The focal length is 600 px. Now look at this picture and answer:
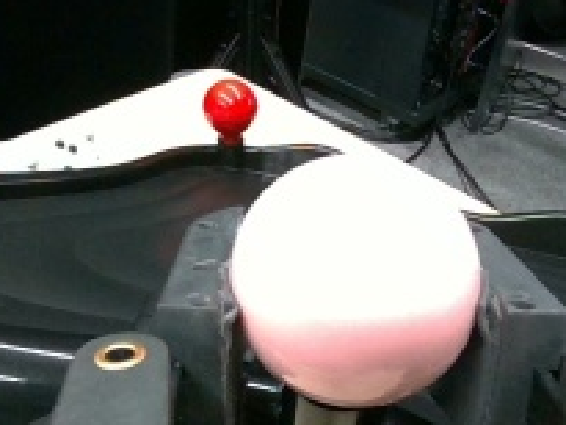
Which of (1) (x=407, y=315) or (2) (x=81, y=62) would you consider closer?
(1) (x=407, y=315)

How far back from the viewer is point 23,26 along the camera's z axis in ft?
3.970

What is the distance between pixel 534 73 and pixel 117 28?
4.806 feet

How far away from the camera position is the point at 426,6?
152.2cm

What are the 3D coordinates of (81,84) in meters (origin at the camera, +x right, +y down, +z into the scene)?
(-0.473, -0.300, 1.408)

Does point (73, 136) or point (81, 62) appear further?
point (81, 62)

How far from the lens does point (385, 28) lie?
162.6 cm

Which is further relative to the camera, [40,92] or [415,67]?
[415,67]

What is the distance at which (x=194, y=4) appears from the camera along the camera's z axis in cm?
161.0

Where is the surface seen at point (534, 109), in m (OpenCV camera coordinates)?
(0.821, -0.338, 1.968)

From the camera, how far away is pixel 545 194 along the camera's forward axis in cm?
161.4

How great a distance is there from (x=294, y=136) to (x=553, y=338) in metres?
0.515

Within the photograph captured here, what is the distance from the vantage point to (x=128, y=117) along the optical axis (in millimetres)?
593

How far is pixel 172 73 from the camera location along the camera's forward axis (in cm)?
167.3

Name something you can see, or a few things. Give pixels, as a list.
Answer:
- pink ball (357, 280)
- red ball (230, 109)

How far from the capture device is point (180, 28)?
1.651 meters

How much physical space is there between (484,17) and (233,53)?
2.668 ft

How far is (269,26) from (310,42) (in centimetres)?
26.9
